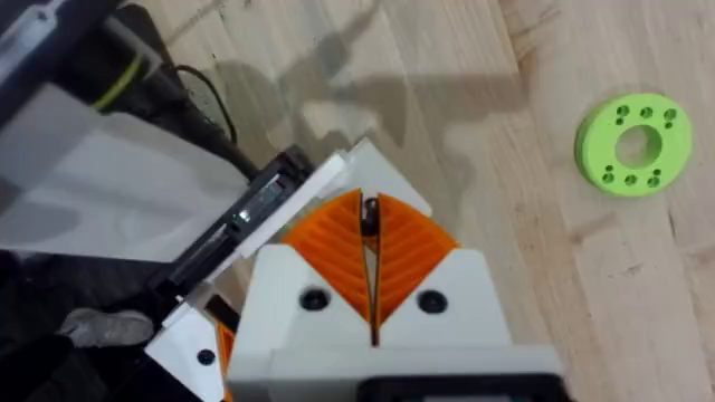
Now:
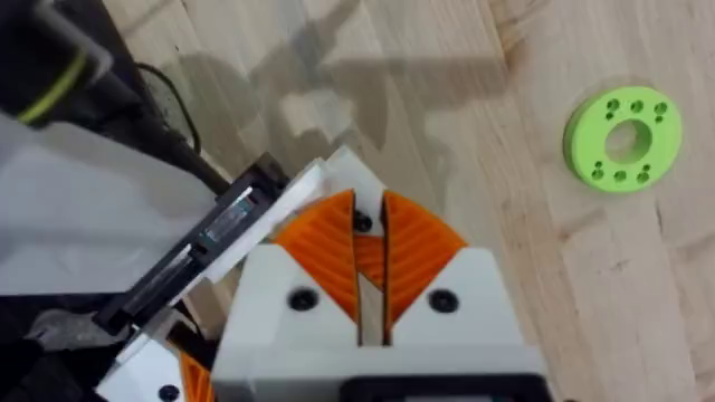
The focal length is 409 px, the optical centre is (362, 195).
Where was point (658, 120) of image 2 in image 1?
[668, 125]
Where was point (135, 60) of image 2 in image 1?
[176, 65]
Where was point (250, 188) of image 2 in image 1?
[278, 174]
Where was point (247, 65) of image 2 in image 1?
[276, 72]
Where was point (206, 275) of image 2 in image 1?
[239, 251]
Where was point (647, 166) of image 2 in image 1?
[657, 171]
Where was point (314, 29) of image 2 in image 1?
[339, 39]
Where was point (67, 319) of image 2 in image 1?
[97, 318]
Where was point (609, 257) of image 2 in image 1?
[621, 261]
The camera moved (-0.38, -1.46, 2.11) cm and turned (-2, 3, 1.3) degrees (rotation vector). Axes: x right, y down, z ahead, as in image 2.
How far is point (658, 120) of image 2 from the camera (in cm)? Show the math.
Match in image 1: (668, 125)
Lens distortion: small
Without the rotation = (668, 125) rotated by (2, -3, -1.3) degrees = (636, 107)
Shift in x = 636 − 658 = -22 px
Pixels from centre = 636 − 362 = 274 px
Depth = (focal length × move right − pixels from centre × move ahead) / shift = (409 × (-0.38) − 274 × 2.11) / (-22) = (-155.42 − 578.14) / (-22) = -733.56 / (-22) = 33.3 cm
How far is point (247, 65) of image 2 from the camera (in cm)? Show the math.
Match in image 1: (276, 72)
Lens distortion: small
Without the rotation = (276, 72) rotated by (2, -3, -1.3) degrees = (249, 57)
Shift in y = 57 − 65 = -8 px, too small to triangulate
Depth by eye ≈ 33.9 cm
